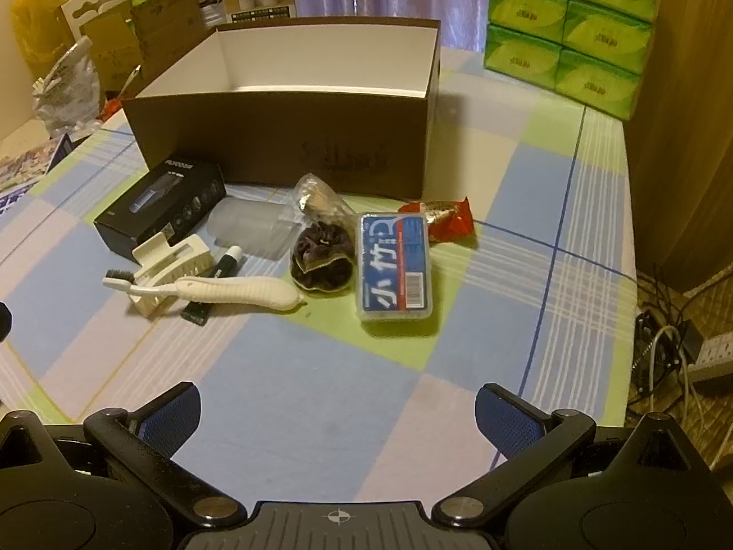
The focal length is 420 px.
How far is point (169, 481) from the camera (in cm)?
6.3
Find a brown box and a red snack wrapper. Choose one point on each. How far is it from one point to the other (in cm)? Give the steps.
Brown box: pixel (275, 103), depth ≈ 36.6 cm
Red snack wrapper: pixel (450, 220), depth ≈ 37.4 cm
Offset in the image plane ≈ 19.6 cm
Depth offset = 37.4 − 36.6 = 0.8 cm
Total distance = √(offset in the image plane² + depth offset²) = √(19.6² + 0.8²) = 19.6 cm
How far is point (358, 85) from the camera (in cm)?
57.6
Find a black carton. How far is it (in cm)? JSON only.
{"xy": [178, 192], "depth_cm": 39.6}
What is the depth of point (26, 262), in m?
0.416
